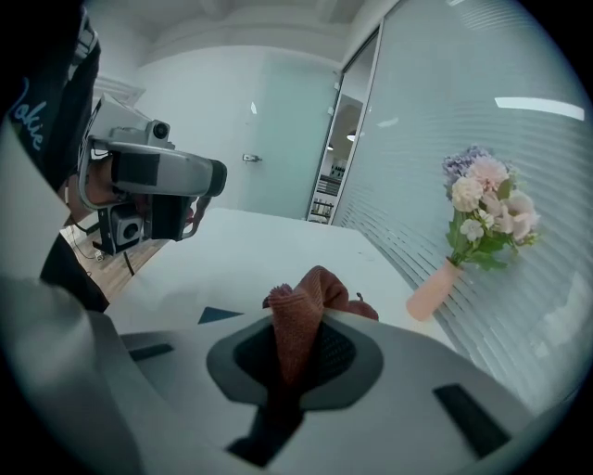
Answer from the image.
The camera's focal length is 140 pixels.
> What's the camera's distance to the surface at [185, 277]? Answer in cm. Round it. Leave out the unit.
20
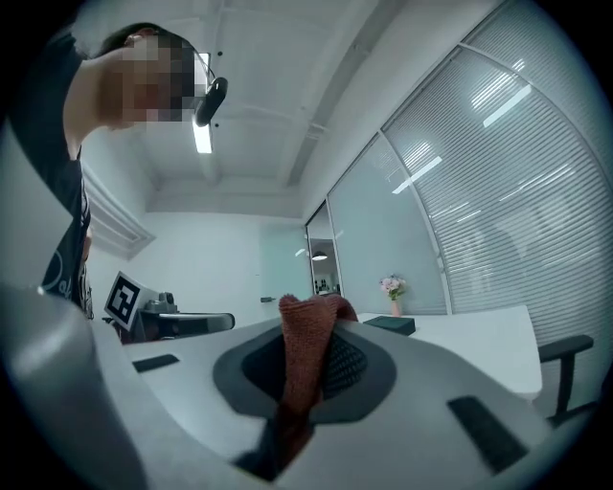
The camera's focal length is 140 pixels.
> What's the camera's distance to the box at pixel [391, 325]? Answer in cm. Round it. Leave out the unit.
60
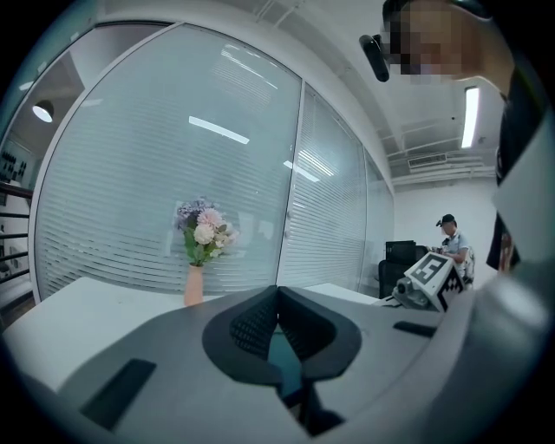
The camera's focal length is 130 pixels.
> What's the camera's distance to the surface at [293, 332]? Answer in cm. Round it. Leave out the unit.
8
